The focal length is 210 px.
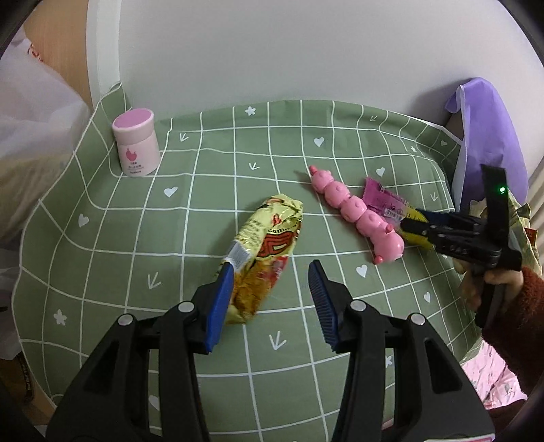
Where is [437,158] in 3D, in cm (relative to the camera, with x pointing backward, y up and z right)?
(-32.1, 12.6, 35.0)

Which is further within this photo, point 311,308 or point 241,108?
point 241,108

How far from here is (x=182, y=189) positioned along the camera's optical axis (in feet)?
0.693

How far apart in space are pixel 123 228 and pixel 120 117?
0.397 feet

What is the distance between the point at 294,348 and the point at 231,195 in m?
0.163

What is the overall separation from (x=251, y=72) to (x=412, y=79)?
28.2 cm

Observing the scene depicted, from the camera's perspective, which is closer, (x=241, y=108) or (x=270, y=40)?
(x=270, y=40)

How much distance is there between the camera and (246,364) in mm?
127

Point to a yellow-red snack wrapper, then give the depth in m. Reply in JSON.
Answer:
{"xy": [265, 252], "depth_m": 0.178}

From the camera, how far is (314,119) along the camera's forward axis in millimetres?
283

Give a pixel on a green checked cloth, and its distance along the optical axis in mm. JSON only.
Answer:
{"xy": [136, 238], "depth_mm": 164}

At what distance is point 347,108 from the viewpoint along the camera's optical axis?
0.892 ft

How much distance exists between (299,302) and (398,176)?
0.256 metres

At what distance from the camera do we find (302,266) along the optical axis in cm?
18.9

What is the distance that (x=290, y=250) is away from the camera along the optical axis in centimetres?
18.4

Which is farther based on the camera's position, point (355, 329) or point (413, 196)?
point (413, 196)

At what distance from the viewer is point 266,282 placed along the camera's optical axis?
15.5cm

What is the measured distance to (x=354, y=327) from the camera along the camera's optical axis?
6.9 cm

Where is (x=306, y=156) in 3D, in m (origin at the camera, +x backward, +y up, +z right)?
(-0.293, 0.091, 0.052)
